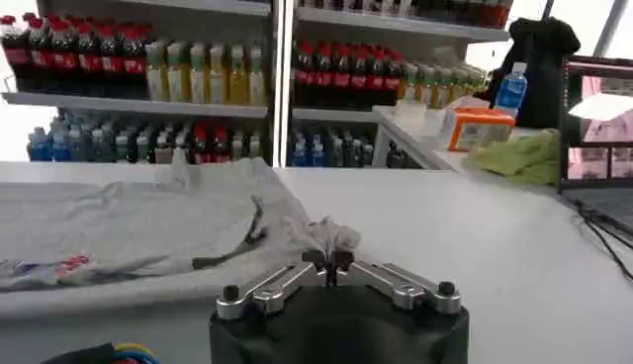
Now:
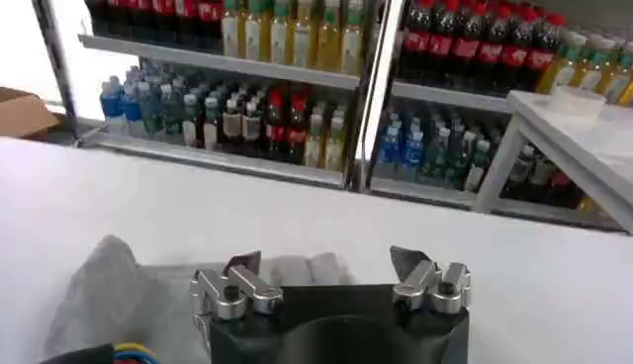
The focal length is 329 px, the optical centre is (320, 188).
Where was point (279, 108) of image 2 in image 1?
[204, 139]
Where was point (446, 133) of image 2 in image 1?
[339, 142]
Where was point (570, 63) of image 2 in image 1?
[411, 85]
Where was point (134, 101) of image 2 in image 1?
[64, 147]
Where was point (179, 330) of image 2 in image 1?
[195, 219]
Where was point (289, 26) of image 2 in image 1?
[205, 73]
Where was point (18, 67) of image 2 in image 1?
out of view
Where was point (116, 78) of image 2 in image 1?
[41, 129]
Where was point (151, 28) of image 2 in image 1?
[79, 82]
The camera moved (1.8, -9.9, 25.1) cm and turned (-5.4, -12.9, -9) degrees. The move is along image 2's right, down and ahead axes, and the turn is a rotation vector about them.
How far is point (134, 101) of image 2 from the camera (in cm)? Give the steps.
In image 1: (64, 147)
Lens distortion: small
With the camera's turn undone = (64, 147) rotated by (5.4, 12.9, 9) degrees = (173, 92)
Disparity in x = 173 - 134 = 39 px
Pixels from centre = 173 - 320 = -147 px
Depth = (focal length * move right - pixels from centre * move ahead) / disparity = (329 * 1.8 - (-147) * 25.1) / 39 = (592.2 - (-3689.7)) / 39 = 4281.9 / 39 = 109.8 cm
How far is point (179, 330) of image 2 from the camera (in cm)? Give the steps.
In image 1: (195, 219)
Lens distortion: small
With the camera's turn undone = (195, 219) rotated by (5.4, 12.9, 9) degrees = (274, 174)
Disparity in y = 174 - 330 = -156 px
Pixels from centre = 174 - 188 = -14 px
Depth = (focal length * move down - pixels from centre * move ahead) / disparity = (329 * (-9.9) - (-14) * 25.1) / (-156) = (-3257.1 - (-351.4)) / (-156) = -2905.7 / (-156) = 18.6 cm
